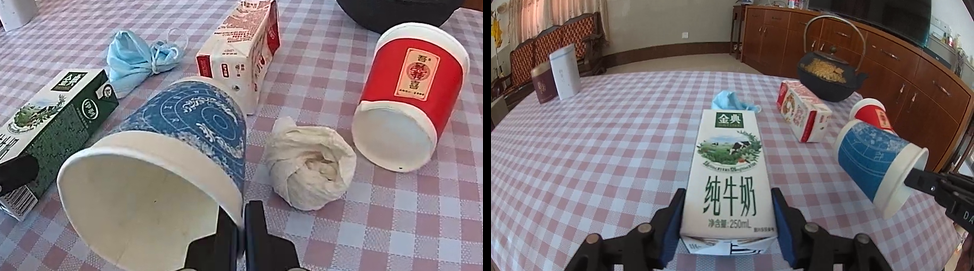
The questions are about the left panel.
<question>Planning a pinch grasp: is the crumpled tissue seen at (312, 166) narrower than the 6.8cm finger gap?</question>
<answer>Yep</answer>
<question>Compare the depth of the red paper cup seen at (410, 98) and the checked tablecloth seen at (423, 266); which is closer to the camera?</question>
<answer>The checked tablecloth</answer>
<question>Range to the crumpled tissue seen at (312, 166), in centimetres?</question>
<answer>17.3cm</answer>
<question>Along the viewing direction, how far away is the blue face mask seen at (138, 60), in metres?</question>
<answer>0.295m</answer>
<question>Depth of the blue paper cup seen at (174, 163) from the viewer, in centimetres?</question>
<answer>10.1cm</answer>
